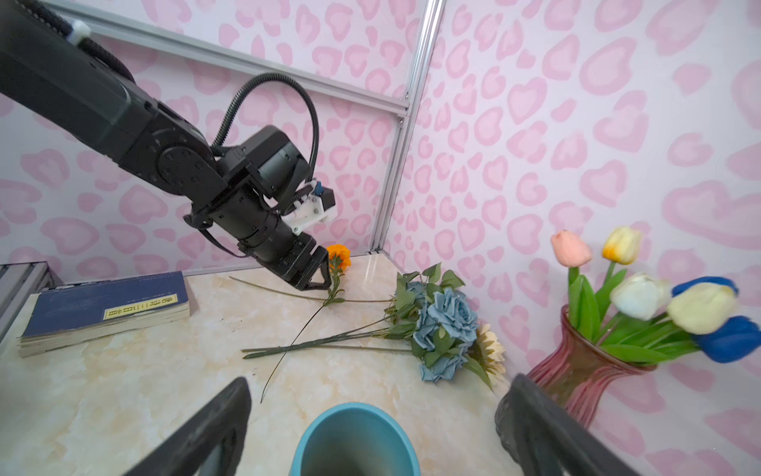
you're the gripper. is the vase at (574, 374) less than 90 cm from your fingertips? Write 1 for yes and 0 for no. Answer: 1
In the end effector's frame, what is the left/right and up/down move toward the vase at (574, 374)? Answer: 24.9 cm to the right and 20.3 cm down
